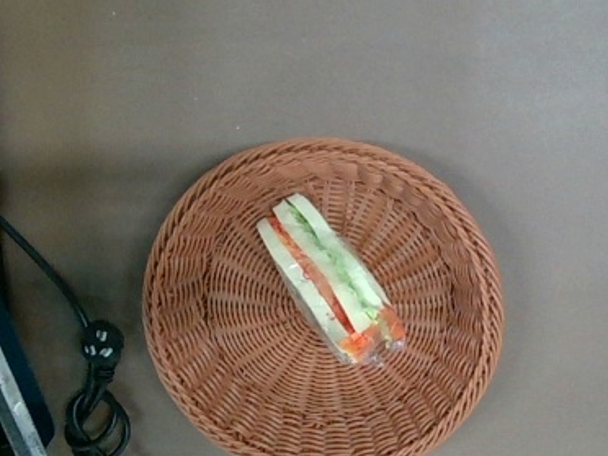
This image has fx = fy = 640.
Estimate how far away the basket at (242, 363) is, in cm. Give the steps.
Actual span ≈ 29.2 cm
Opposite edges: (144, 308), (502, 308)
Span in pixels = 502 - 144 = 358 px
Distance = focal length × actual span / span in pixels = 640 × 29.2 / 358 = 52.2 cm
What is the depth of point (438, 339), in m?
0.556
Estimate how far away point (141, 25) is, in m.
0.523
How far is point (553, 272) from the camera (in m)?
0.553
